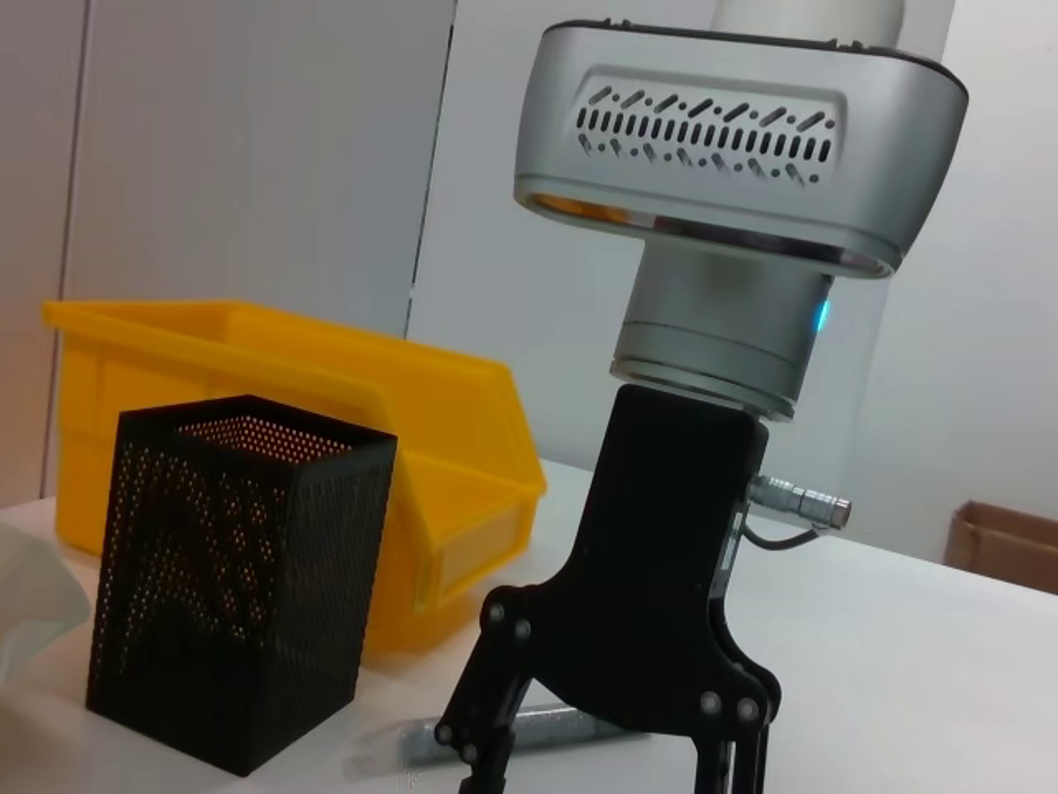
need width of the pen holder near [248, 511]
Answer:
3.8in
